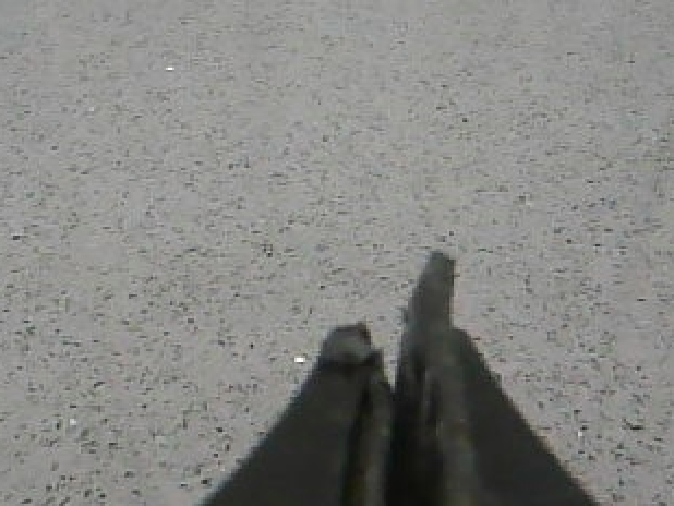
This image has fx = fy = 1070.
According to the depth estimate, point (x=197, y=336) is 14.5 inches from the camera.
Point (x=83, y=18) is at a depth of 22.9 inches.
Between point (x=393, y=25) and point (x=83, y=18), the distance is 6.6 inches.
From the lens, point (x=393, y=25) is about 22.1 inches away.
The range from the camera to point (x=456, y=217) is 16.5 inches.
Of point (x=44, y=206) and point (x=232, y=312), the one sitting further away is point (x=44, y=206).
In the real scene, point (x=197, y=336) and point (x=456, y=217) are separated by 4.5 inches, point to point.
